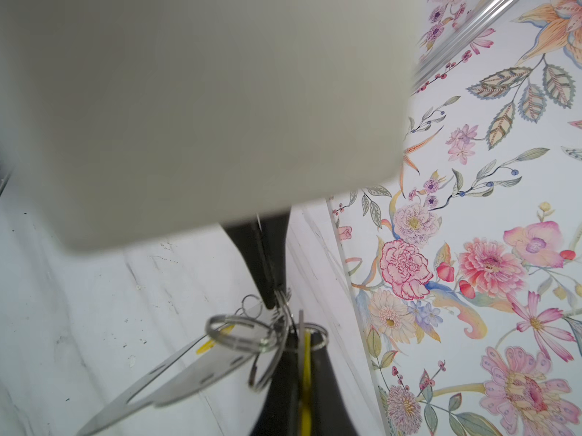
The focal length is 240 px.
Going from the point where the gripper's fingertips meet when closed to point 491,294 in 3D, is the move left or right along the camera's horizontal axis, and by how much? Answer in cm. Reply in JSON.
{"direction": "right", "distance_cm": 42.5}

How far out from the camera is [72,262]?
357 mm

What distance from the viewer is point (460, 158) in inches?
23.25

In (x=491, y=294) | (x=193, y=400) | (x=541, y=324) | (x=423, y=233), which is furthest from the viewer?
(x=423, y=233)

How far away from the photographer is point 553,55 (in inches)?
18.84

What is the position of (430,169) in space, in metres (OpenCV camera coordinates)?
(0.381, -0.126, 0.644)

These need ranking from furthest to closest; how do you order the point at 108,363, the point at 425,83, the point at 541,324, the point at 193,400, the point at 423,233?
the point at 425,83, the point at 423,233, the point at 541,324, the point at 193,400, the point at 108,363

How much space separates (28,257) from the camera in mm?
332

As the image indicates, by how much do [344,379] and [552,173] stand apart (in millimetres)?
593

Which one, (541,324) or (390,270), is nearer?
(541,324)

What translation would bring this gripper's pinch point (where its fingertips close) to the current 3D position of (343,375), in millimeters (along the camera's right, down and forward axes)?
(119, 291, 474)

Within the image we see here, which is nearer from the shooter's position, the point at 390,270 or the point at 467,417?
the point at 467,417

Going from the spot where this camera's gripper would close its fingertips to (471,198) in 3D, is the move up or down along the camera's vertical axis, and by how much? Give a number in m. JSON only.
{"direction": "up", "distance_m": 0.091}

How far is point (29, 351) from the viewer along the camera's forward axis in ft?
0.988

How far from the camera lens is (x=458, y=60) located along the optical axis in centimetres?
62.8

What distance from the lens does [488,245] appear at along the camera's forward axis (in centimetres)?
52.6

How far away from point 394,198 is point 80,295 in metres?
0.713

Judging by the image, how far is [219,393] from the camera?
40.2 centimetres

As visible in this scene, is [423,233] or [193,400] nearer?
[193,400]

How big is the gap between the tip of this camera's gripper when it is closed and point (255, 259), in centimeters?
3.5

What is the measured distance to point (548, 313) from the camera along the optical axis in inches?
17.43

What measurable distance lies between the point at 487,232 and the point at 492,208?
0.053 meters

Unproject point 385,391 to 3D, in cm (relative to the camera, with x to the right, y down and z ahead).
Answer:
(24.4, 41.9, 64.1)

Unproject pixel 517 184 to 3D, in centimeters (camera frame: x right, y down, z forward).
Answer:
(48.5, -6.9, 49.9)

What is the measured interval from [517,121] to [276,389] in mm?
718

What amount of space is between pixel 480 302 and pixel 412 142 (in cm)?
42.1

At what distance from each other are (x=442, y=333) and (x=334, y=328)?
25.2 centimetres
